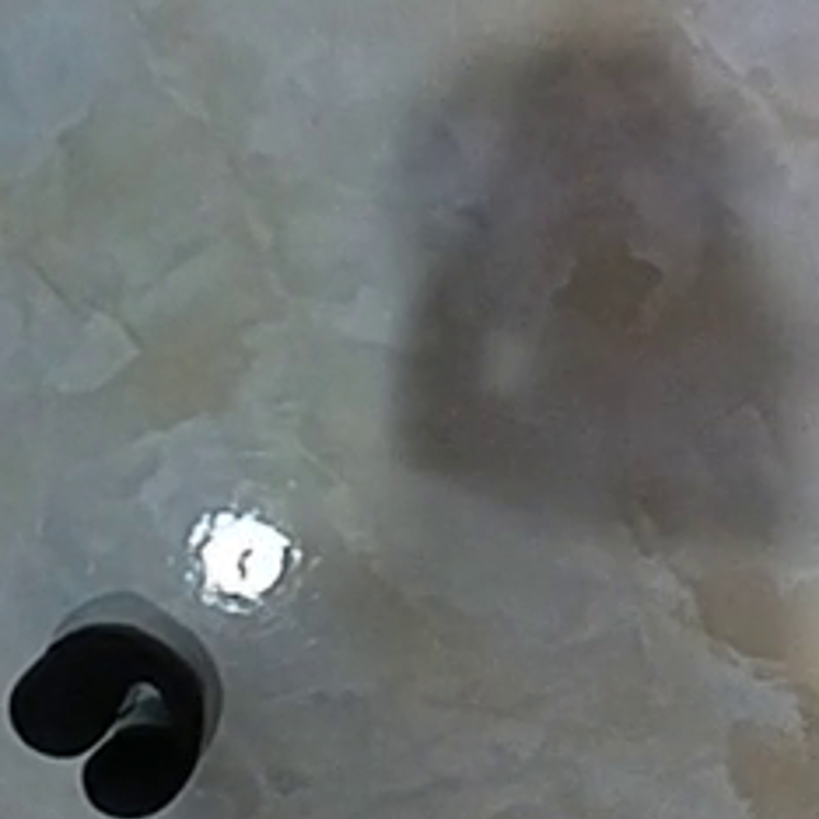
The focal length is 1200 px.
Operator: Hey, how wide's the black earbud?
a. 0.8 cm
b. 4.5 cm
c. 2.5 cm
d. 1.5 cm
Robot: c
